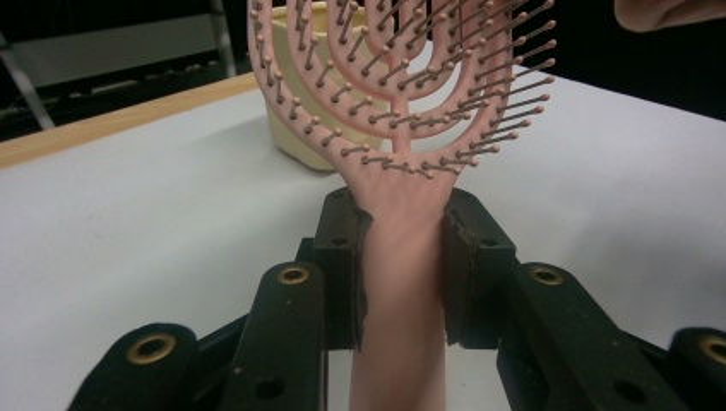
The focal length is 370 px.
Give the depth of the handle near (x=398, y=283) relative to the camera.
About 9.0 centimetres.
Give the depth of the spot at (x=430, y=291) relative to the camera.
About 9.1 centimetres.
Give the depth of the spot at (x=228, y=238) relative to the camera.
About 24.5 centimetres.
